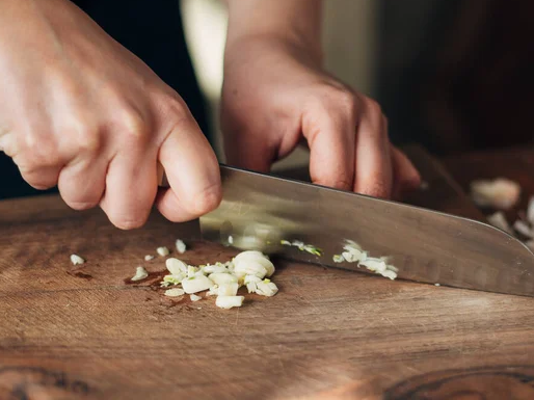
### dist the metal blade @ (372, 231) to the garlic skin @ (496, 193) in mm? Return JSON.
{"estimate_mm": 142}

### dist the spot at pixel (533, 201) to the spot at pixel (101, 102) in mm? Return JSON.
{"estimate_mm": 274}

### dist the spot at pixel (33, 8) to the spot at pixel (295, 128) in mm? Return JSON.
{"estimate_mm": 149}

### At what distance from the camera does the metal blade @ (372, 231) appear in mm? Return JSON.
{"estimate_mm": 481}

